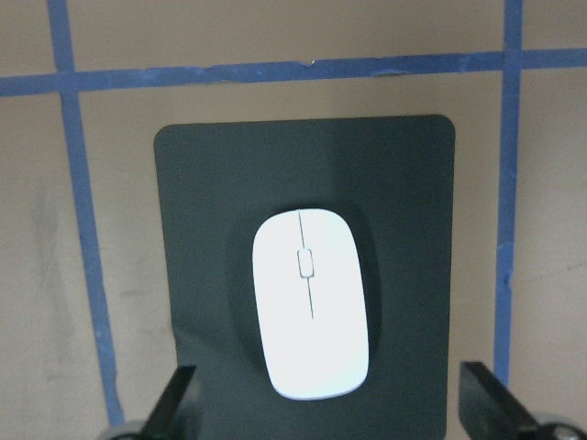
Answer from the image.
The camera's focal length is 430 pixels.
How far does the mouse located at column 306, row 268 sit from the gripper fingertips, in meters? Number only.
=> 0.073
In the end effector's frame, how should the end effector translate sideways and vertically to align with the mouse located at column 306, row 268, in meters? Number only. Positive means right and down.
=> -0.006, -0.025
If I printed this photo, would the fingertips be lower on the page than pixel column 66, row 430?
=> no
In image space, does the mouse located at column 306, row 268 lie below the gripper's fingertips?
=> no
